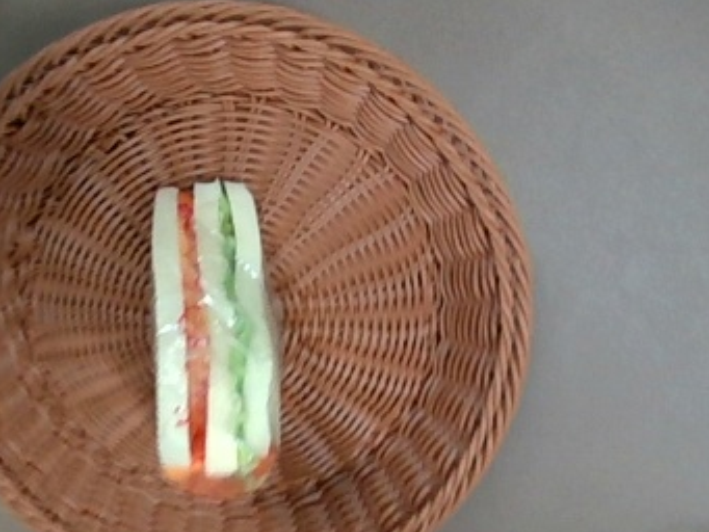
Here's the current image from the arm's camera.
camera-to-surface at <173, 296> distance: 13.6 inches
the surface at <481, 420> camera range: 15.2 inches
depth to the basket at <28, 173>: 15.2 inches
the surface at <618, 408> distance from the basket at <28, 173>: 13.0 inches
